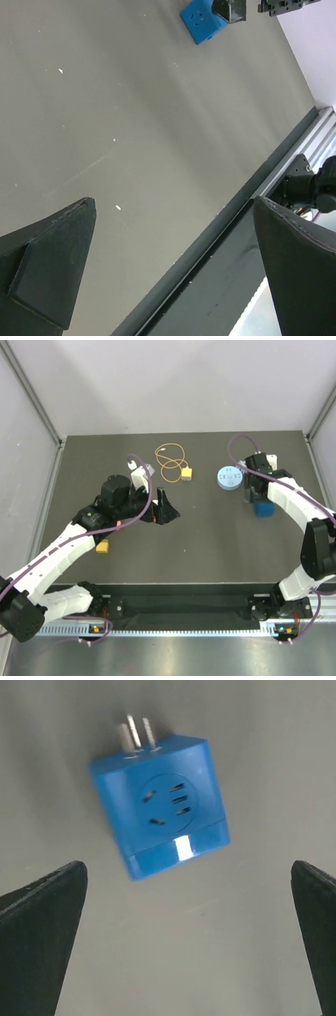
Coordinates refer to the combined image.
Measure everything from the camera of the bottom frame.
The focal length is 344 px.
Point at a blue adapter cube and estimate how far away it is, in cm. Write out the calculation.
Pixel: (166, 805)
Endpoints: (104, 808), (214, 769)
Size in pixels = √((214 - 104)² + (808 - 769)²) = 117 px
Actual size ≈ 5.8 cm
Distance from the camera = focal length · actual size / size in pixels = 344 · 5.8 / 117 = 17.1 cm
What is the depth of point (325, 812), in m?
0.285
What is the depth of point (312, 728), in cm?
25.9
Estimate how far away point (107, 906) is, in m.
0.241
